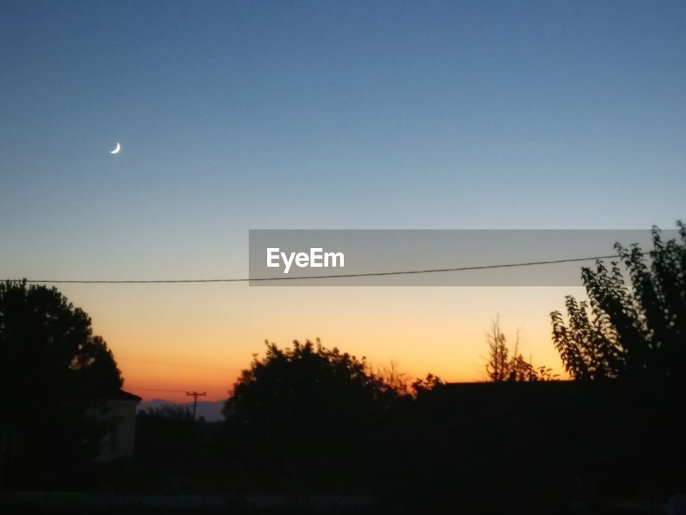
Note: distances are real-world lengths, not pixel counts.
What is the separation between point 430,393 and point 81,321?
1911 cm

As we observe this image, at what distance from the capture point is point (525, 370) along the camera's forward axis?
23.2 metres

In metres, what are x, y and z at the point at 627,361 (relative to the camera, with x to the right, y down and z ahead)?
(5.22, 1.91, 15.87)

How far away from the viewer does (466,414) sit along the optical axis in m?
19.5

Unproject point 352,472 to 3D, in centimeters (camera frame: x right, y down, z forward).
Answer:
(28, 613, 2511)

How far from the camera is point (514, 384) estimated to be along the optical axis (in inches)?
852

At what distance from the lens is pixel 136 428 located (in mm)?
49715

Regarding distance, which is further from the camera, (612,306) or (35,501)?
(35,501)

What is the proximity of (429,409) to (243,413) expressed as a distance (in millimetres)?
17082

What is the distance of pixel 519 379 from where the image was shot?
22.6 meters

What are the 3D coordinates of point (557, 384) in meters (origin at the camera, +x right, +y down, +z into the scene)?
(5.07, 3.00, 20.56)

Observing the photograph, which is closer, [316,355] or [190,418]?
[316,355]

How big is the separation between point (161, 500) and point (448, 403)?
9.87m

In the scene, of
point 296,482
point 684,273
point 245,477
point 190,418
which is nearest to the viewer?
point 684,273

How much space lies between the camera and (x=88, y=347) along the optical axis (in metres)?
37.4

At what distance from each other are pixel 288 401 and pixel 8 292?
1261 centimetres

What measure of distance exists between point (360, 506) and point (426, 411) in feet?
9.69

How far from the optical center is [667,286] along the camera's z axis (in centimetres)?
1552

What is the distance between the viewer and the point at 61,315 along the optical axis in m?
36.8

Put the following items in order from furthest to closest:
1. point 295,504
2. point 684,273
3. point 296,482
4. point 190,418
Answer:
point 190,418
point 296,482
point 295,504
point 684,273

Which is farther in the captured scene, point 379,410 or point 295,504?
point 379,410

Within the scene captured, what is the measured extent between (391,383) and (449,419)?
56.2ft

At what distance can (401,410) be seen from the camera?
2411 centimetres
